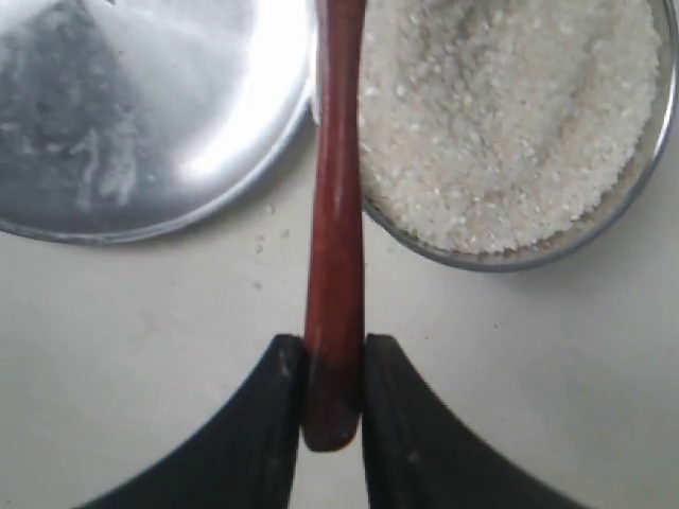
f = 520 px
distance camera the spot at pixel [133, 86]
Use centimeters. A rough figure will do. Return JSON.

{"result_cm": 22}

hey which is further back, the spot at pixel [102, 256] or the spot at pixel [675, 82]
Return JSON.

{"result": "spot at pixel [102, 256]"}

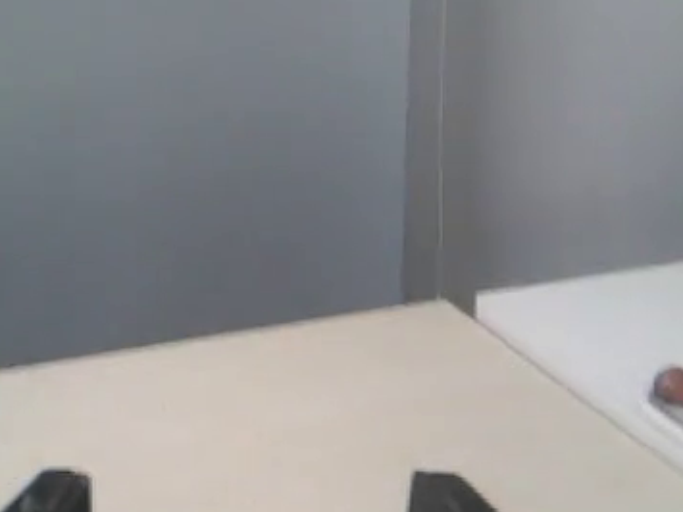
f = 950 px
distance camera the spot at pixel [483, 403]
Use centimeters. A rough figure will do. Return JSON.

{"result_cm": 63}

hey which is further back, the spot at pixel [670, 101] or the spot at pixel [485, 326]
Return JSON.

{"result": "spot at pixel [670, 101]"}

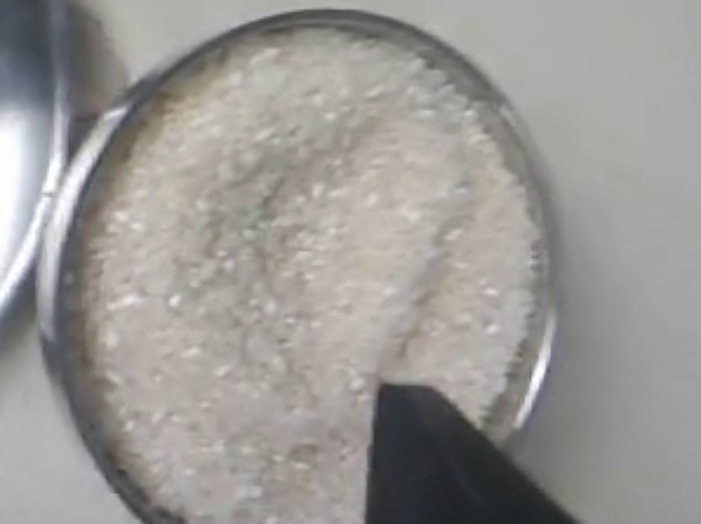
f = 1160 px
distance camera the spot at pixel [102, 135]
Use centimeters. A rough figure will do. Return JSON.

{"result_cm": 25}

hey which is further back, the spot at pixel [582, 205] or the spot at pixel [455, 473]
Return JSON.

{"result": "spot at pixel [582, 205]"}

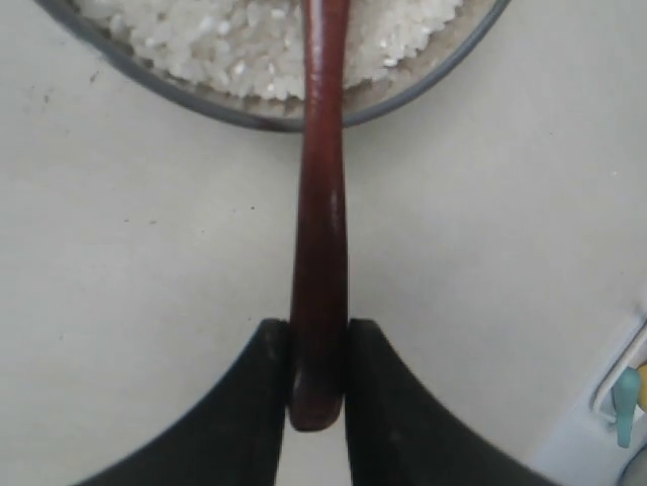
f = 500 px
distance camera the spot at pixel [501, 21]
Use centimeters. A rough figure will do. Return JSON.

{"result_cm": 23}

hey which is further back, the spot at pixel [224, 233] or the spot at pixel [320, 197]
Return JSON.

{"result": "spot at pixel [224, 233]"}

